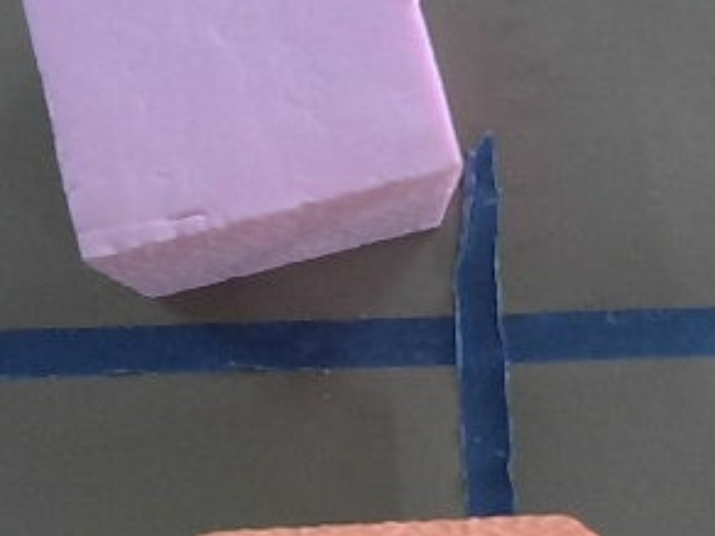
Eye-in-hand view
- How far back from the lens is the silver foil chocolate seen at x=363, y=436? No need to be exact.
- not in this picture
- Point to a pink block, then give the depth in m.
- x=233, y=77, 0.17 metres
